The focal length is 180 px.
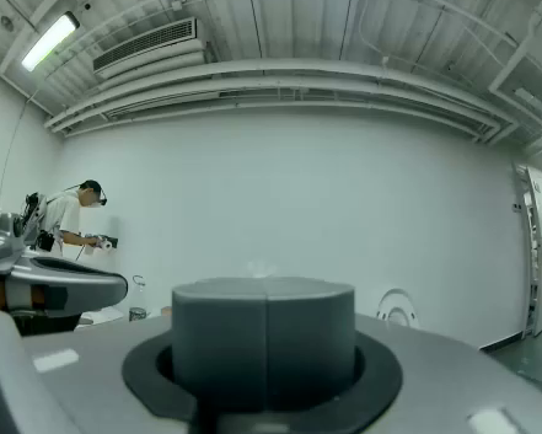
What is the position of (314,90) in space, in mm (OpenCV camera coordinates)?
(405, -1169, 1493)

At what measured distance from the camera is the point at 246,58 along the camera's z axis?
144.4cm

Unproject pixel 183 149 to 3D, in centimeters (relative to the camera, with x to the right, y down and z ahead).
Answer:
(-84.9, -65.9, 163.5)

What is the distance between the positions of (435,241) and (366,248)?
2.066 feet

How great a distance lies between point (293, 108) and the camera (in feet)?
5.325

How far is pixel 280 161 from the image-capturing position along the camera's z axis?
1.499 meters

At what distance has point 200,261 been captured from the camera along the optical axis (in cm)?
136.1

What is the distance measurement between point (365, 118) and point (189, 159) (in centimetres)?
170.9

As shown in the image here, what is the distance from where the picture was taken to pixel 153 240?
1443 millimetres

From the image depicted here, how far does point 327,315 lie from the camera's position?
2.49 inches

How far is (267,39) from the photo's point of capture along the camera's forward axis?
49.06 inches

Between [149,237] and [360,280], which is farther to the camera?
[149,237]

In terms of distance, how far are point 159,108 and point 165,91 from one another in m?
0.397

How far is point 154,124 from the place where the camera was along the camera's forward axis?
1.771 metres

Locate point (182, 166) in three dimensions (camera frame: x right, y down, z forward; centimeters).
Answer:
(-82.4, -46.9, 158.6)

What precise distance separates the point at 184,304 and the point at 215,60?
81.01 inches

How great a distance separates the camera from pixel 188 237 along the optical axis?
4.644 feet

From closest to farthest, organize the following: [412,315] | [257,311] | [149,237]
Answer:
[257,311], [412,315], [149,237]

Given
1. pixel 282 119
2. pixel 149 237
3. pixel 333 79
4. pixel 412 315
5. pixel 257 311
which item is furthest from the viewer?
pixel 282 119

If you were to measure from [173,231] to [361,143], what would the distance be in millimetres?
1792

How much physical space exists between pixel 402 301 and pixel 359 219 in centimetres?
66.6

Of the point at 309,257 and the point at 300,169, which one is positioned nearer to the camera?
the point at 309,257

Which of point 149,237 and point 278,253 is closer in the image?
point 278,253
